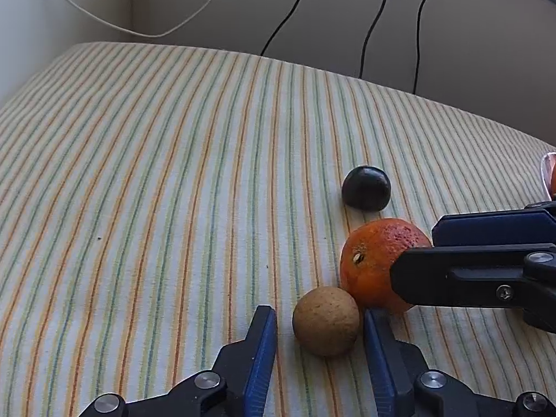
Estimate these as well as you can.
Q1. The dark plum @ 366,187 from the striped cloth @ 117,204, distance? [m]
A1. roughly 0.117 m

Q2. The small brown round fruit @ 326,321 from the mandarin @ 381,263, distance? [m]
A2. roughly 0.028 m

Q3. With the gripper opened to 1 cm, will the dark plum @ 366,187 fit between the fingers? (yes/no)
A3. No.

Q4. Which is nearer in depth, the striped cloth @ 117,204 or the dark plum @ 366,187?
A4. Looks like the striped cloth.

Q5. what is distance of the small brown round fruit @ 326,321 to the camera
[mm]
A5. Close to 108 mm.

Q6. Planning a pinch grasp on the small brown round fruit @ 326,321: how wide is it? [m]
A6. It's about 0.023 m across.

